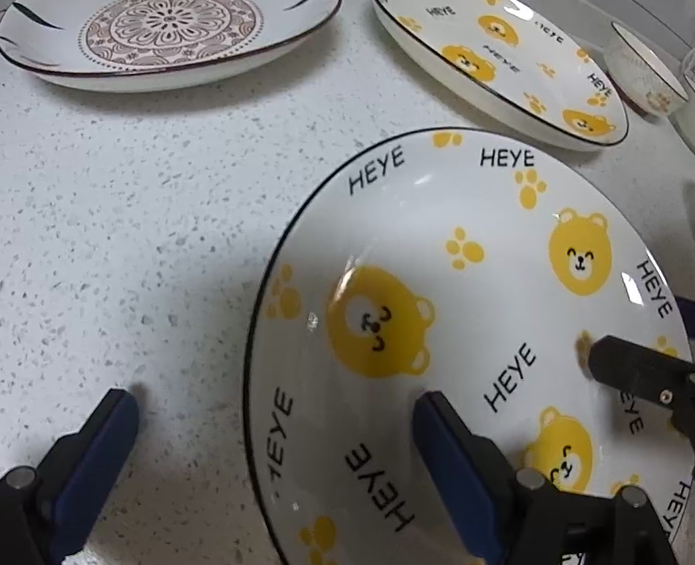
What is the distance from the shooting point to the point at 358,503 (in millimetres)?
102

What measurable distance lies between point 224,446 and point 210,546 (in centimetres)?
3.1

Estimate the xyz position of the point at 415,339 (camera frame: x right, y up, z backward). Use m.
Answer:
(0.023, -0.019, -0.132)

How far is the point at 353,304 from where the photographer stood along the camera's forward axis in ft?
0.419

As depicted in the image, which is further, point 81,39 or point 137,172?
point 81,39

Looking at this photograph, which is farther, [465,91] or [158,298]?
[465,91]

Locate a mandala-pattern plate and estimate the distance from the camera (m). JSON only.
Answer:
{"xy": [168, 21], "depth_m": 0.181}

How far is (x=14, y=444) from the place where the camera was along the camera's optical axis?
85mm

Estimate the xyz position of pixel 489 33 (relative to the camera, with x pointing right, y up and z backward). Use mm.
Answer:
(119, 190, -263)

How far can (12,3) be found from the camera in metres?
0.126

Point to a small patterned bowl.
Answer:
(641, 75)

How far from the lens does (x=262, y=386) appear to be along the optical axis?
0.298 ft

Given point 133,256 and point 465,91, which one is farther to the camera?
point 465,91

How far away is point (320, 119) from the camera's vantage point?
171 millimetres

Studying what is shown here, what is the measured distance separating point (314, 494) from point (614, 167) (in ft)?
0.905

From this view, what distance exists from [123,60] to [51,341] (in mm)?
145

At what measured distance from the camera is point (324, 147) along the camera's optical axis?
164 millimetres

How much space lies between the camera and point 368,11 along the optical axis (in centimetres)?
23.4
